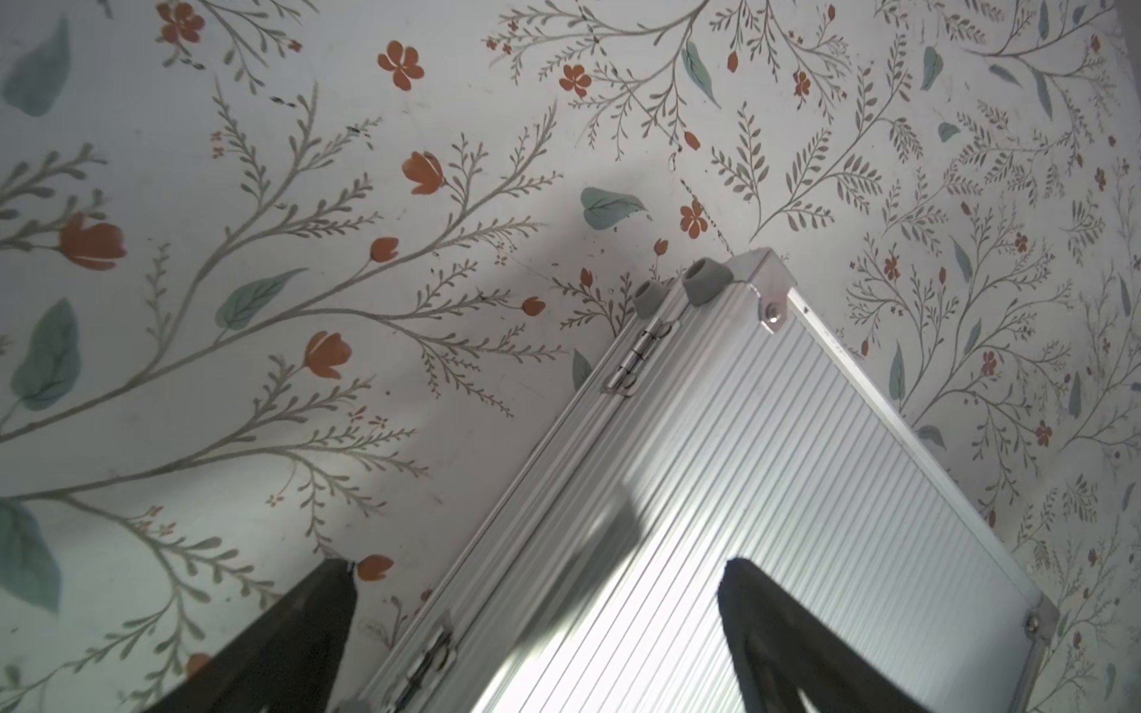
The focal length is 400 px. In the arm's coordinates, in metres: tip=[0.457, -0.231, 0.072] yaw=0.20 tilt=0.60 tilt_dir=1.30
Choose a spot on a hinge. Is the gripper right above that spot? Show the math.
Hinge: at (624, 377)
Spot straight below the gripper: (523, 538)
Error right in the picture ≈ 0.039 m
Error up in the picture ≈ 0.045 m
Picture right, in the arm's axes = (cos(yaw), sin(yaw)) = (cos(0.20), sin(0.20)) = (0.980, 0.199)
Picture up, in the arm's axes = (-sin(yaw), cos(yaw)) = (-0.199, 0.980)
Move = error right × picture right + error up × picture up = 0.039 × (0.980, 0.199) + 0.045 × (-0.199, 0.980) = (0.029, 0.052) m
Goal = tip + move = (0.457, -0.231) + (0.029, 0.052) = (0.486, -0.179) m
Distance to move = √(0.029² + 0.052²) = 0.060 m
Lined up (within 0.02 m)? 0.060 ≥ 0.02, so no
